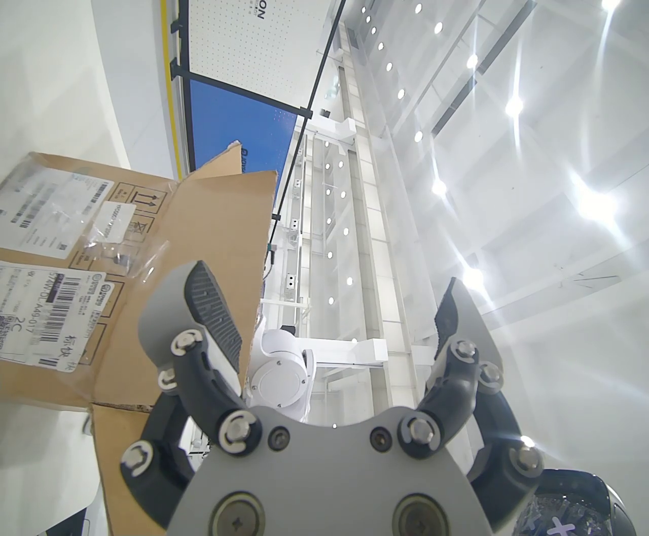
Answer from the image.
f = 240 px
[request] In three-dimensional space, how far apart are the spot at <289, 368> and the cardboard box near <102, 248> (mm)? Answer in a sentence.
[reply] The cardboard box near <102, 248> lies at a distance from the spot at <289, 368> of about 247 mm.
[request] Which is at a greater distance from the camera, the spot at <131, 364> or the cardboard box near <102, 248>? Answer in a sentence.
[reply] Of the spot at <131, 364> and the cardboard box near <102, 248>, the one farther from the camera is the cardboard box near <102, 248>.
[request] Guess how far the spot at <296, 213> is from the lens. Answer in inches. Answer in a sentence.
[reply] The distance from the camera to the spot at <296, 213> is 288.7 in.
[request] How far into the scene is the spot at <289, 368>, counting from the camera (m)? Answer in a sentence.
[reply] The estimated depth of the spot at <289, 368> from the camera is 0.330 m.
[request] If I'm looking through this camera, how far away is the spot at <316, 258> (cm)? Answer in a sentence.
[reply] The camera is separated from the spot at <316, 258> by 754.3 cm.
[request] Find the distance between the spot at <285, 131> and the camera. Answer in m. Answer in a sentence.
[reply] The depth of the spot at <285, 131> is 2.335 m.
